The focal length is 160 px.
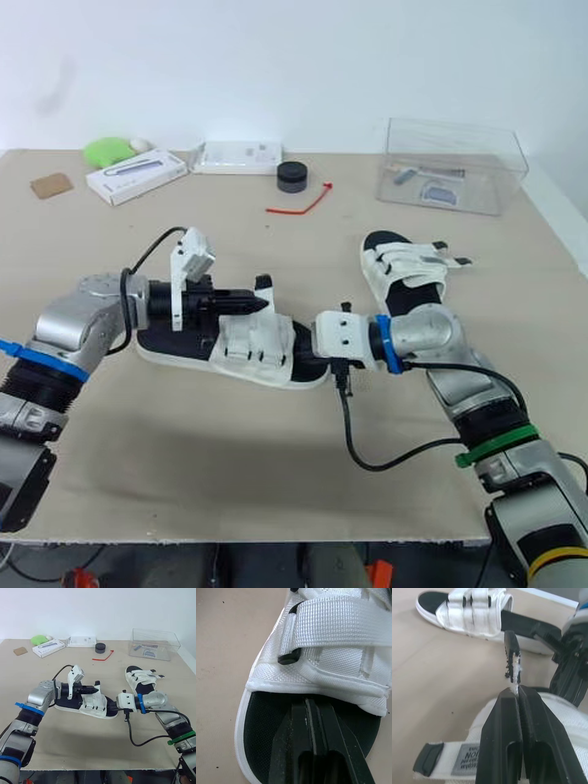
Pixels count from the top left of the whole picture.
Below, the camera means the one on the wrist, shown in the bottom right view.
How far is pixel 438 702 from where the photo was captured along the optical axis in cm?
17.5

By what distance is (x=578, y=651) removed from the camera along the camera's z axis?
153mm

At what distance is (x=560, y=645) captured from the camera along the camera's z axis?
0.16 metres

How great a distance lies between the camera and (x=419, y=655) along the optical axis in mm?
226

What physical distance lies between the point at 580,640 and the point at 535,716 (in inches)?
5.00

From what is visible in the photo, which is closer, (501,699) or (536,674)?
(501,699)

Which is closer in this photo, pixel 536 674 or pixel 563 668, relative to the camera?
pixel 563 668

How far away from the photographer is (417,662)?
0.22 metres

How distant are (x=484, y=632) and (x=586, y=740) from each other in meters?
0.21

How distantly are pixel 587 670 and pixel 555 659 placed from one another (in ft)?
0.12

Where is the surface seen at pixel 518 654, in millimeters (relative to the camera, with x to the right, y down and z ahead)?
(15, -17, 85)

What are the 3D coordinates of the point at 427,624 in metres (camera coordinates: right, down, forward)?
(-0.105, -0.104, 0.280)

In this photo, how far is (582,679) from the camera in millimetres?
158

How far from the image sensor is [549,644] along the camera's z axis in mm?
165

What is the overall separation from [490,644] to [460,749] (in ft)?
0.68

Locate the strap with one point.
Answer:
(513, 664)

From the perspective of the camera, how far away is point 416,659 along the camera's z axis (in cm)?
22.0

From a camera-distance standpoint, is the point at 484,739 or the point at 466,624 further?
the point at 466,624
